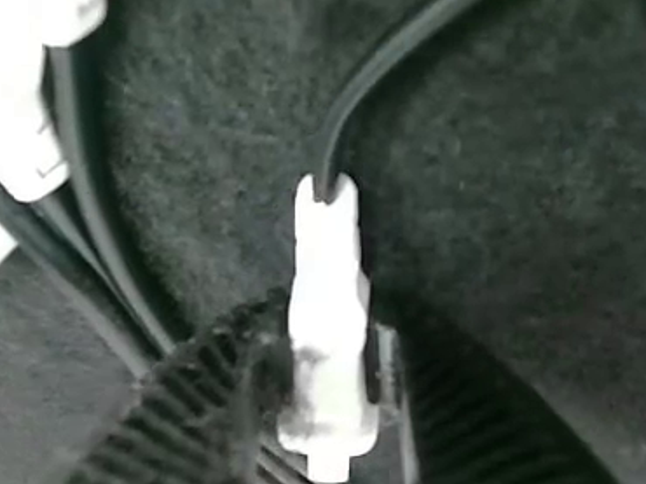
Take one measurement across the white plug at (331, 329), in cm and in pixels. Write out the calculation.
True size ≈ 1.1 cm
Edges: (288, 329), (367, 329)
Size in the image = 367 - 288 = 79 px
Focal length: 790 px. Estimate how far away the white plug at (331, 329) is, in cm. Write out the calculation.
Distance = focal length * true size / size in the image = 790 * 1.1 / 79 = 11.0 cm
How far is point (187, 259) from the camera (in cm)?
12.6
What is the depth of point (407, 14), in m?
0.087
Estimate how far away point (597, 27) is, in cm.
8.2
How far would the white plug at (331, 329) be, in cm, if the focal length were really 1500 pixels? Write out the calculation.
Distance = focal length * true size / size in the image = 1500 * 1.1 / 79 = 20.9 cm
